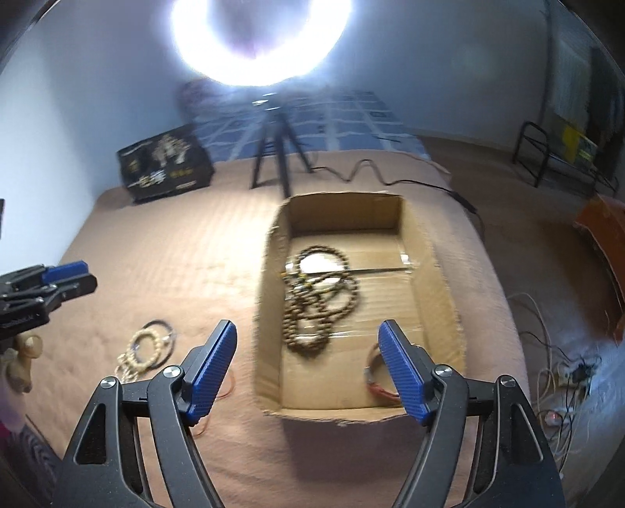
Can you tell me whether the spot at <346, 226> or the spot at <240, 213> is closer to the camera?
spot at <346, 226>
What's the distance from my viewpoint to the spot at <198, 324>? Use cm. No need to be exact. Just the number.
27
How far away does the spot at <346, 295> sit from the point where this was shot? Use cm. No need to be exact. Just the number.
28
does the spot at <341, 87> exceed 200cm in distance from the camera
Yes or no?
no
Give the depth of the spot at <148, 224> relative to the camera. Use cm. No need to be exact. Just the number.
43
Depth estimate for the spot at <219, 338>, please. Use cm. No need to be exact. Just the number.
10
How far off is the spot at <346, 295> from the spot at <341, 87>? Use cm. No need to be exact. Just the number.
152
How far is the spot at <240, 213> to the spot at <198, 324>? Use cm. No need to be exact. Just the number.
22
